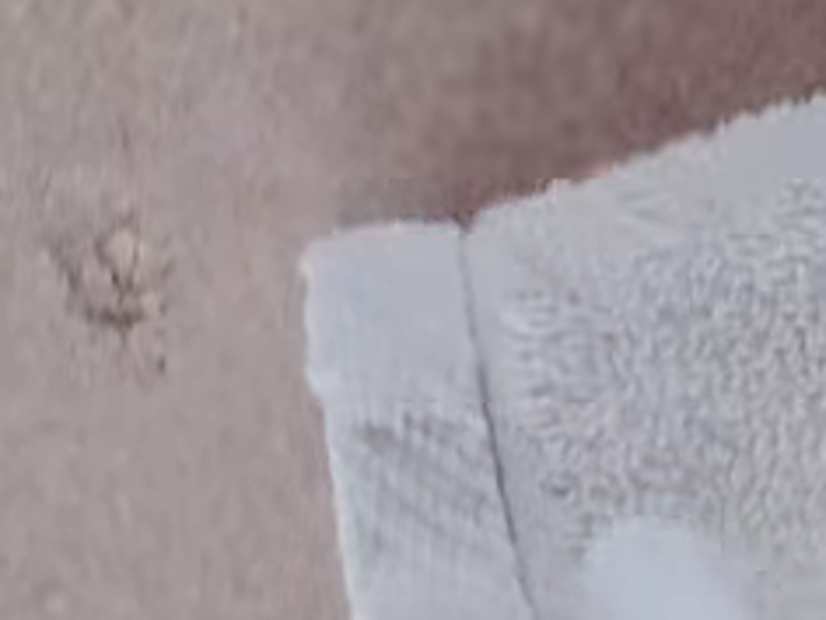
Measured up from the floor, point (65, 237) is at 0.0 cm.
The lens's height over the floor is 21.3 cm.
